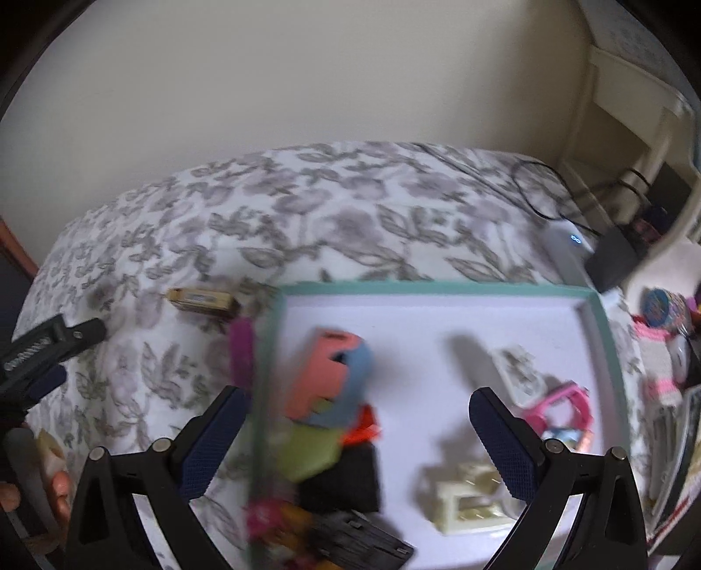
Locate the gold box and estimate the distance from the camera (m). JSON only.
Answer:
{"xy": [204, 301], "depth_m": 0.217}

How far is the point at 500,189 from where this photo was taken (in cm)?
30.0

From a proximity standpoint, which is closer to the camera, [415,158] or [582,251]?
[582,251]

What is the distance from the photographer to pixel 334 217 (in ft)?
0.921

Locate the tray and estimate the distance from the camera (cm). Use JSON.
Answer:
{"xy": [438, 287], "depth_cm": 20.0}

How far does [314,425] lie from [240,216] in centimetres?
26.6

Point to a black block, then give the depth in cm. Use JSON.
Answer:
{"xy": [342, 478], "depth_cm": 13.3}

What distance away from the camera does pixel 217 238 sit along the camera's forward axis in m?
0.280

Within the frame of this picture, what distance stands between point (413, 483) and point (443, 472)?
22 millimetres

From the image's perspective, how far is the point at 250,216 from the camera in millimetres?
295

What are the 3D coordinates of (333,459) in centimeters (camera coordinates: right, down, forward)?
(-1.2, 8.4, 13.5)

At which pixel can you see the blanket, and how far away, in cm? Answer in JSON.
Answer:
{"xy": [307, 219], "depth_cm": 28.2}

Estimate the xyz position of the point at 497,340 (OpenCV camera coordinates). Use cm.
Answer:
(11.7, 2.5, 20.0)

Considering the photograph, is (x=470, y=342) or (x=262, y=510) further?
(x=470, y=342)

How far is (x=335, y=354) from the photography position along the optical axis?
17.7cm

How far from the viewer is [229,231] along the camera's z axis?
283 mm

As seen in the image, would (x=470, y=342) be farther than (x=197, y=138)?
No

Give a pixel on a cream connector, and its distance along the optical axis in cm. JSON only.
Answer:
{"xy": [465, 500], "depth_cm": 12.4}

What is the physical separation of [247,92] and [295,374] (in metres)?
0.441

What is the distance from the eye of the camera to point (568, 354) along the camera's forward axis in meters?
0.186

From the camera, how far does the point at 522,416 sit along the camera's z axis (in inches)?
6.43

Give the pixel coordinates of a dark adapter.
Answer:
(614, 259)

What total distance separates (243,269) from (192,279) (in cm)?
6.6
